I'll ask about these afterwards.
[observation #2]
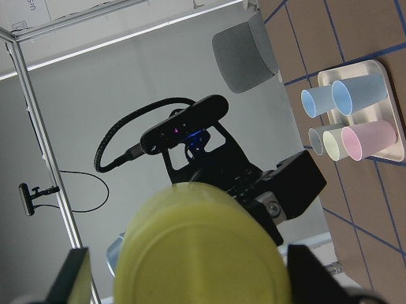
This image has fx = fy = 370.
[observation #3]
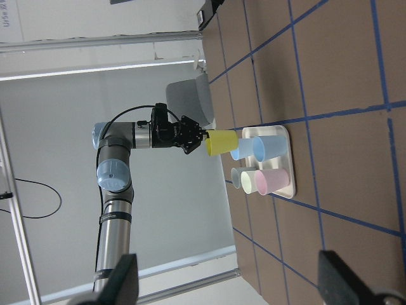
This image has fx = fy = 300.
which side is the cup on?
right
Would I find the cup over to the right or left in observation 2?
right
